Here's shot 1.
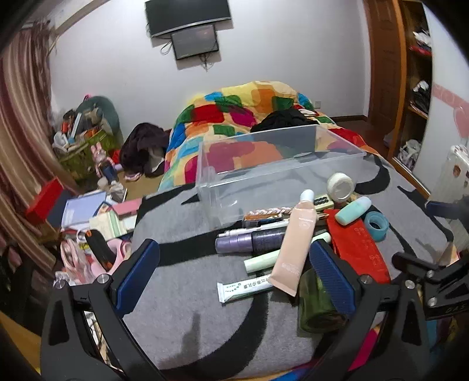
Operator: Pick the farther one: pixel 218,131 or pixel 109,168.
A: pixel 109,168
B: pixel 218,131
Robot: A
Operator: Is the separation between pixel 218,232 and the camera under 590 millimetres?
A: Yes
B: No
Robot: A
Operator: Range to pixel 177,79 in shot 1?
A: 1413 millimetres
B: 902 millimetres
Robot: A
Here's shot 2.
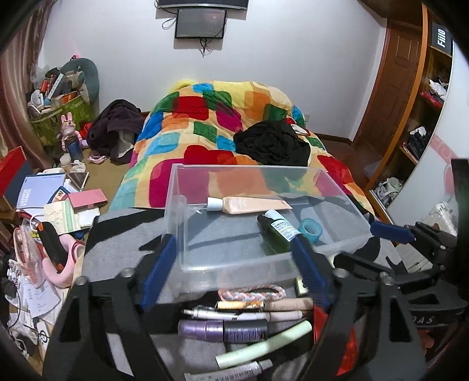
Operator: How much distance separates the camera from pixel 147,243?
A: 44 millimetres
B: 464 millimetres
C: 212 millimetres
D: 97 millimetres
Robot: C
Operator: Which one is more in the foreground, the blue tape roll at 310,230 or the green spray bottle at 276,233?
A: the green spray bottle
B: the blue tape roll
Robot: A
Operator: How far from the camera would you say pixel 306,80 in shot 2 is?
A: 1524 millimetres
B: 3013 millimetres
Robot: A
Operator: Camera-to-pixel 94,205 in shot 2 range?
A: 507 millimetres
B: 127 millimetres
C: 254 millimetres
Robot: A
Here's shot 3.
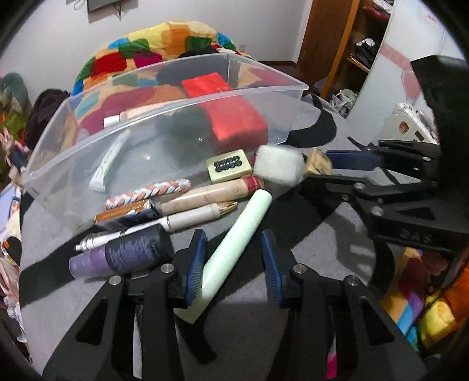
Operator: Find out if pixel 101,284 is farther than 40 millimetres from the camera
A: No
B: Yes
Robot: B
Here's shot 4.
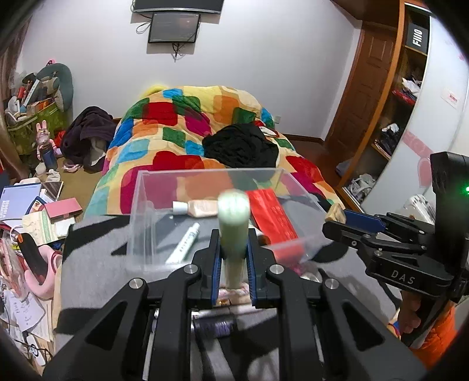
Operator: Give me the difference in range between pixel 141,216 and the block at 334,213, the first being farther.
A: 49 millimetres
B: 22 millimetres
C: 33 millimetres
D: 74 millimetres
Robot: A
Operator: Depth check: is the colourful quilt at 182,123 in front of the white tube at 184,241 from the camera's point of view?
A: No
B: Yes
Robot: A
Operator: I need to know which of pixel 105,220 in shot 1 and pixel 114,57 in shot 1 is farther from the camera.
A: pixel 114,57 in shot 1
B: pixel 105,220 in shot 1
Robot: A
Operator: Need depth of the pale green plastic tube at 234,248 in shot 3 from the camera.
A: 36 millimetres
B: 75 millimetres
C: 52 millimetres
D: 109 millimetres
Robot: D
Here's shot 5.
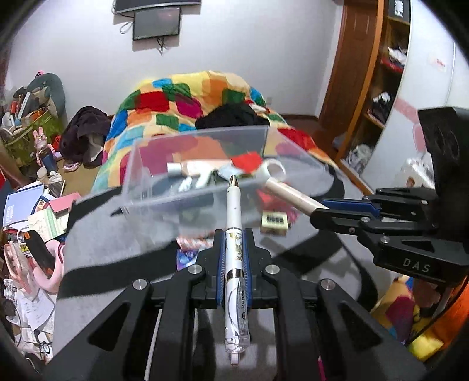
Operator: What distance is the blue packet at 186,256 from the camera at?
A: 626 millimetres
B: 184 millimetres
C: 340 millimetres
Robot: B
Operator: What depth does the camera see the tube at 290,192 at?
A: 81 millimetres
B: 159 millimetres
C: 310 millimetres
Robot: B
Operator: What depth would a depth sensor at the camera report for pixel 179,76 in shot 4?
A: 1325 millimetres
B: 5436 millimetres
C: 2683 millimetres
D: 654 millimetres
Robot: A
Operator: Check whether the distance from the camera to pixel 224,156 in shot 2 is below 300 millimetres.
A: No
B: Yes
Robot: A
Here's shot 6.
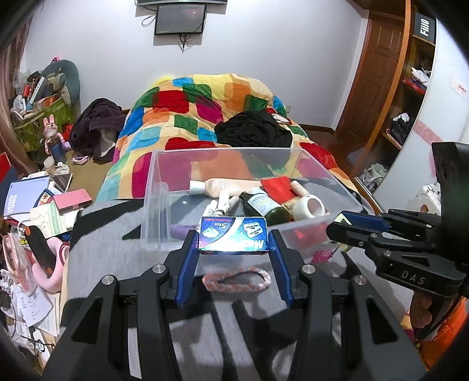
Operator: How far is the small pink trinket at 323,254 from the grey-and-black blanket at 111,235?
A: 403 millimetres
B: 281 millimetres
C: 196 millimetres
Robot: B
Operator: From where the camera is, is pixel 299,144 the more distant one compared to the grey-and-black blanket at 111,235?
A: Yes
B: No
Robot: A
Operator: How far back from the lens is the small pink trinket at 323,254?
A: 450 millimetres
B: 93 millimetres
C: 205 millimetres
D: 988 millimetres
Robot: C
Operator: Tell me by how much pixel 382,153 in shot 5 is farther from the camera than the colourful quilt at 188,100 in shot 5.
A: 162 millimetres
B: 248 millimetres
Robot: B
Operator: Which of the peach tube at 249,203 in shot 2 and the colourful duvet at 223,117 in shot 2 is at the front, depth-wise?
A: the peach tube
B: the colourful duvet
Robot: A
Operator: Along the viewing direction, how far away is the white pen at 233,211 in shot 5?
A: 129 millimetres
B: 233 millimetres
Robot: A
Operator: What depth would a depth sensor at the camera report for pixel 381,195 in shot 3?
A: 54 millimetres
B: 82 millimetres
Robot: B
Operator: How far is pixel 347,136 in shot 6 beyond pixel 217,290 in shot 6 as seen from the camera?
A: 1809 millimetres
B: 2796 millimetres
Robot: A
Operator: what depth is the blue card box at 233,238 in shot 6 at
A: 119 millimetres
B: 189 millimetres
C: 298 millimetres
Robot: A
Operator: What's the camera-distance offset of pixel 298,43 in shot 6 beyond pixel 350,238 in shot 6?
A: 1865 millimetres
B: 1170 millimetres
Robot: B
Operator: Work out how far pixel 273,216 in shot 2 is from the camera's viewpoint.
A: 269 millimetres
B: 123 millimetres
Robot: A
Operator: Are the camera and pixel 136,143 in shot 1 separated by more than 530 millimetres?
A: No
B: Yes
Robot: B
